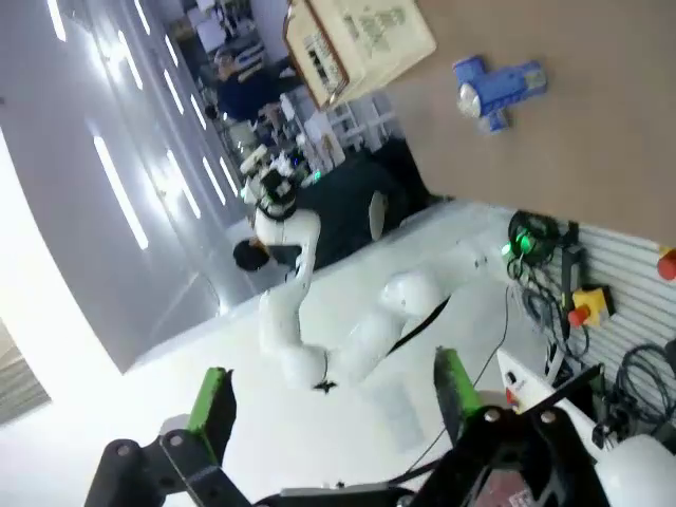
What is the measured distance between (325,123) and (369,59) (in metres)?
2.54

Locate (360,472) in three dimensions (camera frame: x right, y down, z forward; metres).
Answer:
(0.118, 1.080, 1.755)

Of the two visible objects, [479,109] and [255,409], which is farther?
[255,409]

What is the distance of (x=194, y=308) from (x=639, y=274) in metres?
3.48

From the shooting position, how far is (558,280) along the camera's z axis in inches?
32.98

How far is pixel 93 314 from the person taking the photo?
1869 mm

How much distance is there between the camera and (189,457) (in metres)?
0.09

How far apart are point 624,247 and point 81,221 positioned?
283.2 cm

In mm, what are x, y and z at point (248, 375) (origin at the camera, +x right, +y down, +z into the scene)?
(-406, 509, 1644)

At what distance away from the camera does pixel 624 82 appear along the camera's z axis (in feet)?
1.01

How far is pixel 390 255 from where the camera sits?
1719 mm

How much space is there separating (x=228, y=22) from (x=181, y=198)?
10.430 ft

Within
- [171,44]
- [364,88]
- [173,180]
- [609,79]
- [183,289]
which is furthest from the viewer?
[171,44]

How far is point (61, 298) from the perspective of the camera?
67.85 inches

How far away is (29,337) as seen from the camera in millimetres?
1704

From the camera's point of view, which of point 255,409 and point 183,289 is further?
point 183,289

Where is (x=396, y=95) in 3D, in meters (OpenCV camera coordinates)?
(0.162, -0.462, 0.963)

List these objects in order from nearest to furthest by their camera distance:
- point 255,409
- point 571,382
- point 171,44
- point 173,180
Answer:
point 571,382 → point 255,409 → point 173,180 → point 171,44

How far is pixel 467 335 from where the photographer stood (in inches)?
65.67

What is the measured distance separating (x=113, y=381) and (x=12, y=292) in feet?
2.79

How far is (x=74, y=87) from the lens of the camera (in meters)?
2.79

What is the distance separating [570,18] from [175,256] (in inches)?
150.76

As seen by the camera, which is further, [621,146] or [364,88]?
[364,88]
